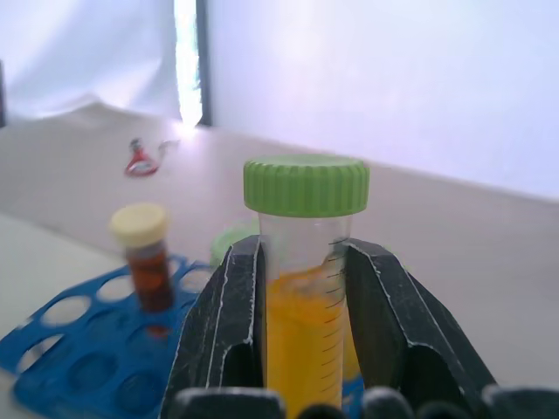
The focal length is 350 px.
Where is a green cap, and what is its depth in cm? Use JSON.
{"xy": [292, 185], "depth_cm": 8.1}
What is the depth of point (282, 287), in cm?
9.4
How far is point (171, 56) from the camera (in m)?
0.94
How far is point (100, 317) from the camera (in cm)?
23.5
